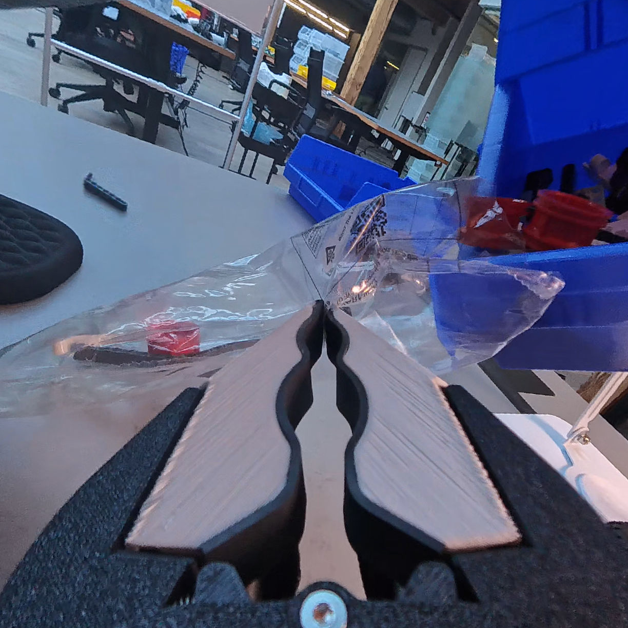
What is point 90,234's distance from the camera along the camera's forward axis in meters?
0.391

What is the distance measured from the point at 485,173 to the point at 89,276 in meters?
0.294

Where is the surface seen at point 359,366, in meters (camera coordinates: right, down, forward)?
(0.012, 0.014, 0.102)

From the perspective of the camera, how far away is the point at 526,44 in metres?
0.265

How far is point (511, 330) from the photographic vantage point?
0.498 ft

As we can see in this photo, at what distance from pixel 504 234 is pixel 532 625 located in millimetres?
157

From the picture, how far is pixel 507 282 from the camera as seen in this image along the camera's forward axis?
14.8 centimetres

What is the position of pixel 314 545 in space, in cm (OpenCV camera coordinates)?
(0.1, 12.6, 21.3)

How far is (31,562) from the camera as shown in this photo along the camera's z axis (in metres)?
0.060

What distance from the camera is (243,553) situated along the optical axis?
0.064 metres

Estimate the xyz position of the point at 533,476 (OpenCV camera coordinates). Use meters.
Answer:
(0.040, 0.030, 0.071)

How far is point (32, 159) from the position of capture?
1.556 feet

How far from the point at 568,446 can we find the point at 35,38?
5340 mm

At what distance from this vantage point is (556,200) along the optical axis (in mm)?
185

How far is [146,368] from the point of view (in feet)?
0.614
